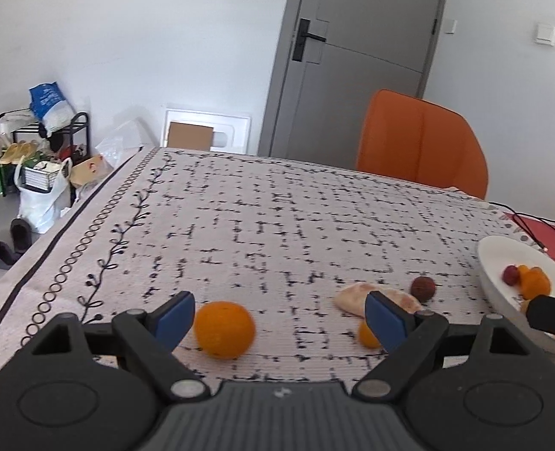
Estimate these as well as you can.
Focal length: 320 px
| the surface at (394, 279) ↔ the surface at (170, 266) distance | 0.21 metres |
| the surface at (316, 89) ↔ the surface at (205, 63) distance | 0.60 metres |
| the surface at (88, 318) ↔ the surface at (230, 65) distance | 1.58 metres |
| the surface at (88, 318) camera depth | 0.18 metres |
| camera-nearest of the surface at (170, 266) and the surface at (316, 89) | the surface at (170, 266) |
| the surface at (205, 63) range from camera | 1.46 metres |
